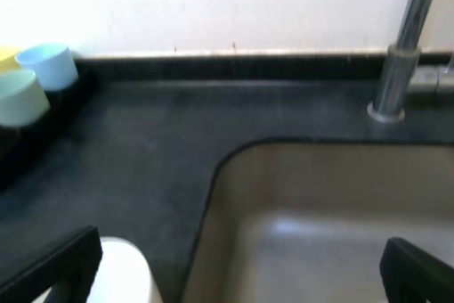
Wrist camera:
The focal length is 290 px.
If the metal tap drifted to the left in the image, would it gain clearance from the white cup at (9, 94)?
no
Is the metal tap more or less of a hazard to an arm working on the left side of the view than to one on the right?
less
